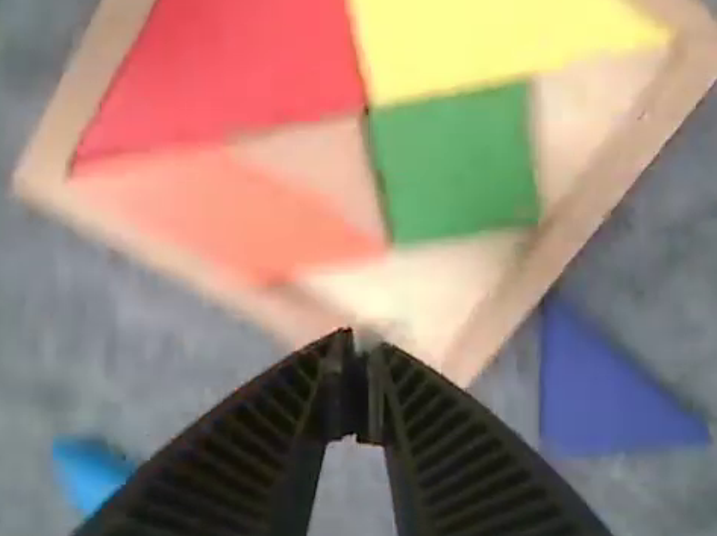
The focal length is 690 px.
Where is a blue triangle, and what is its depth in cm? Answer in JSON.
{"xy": [602, 408], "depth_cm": 18.5}
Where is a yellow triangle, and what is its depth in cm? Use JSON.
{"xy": [464, 0], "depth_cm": 15.3}
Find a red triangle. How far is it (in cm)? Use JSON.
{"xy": [243, 49], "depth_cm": 15.5}
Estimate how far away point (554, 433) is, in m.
0.19
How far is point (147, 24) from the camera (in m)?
0.15
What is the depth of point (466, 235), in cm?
17.2
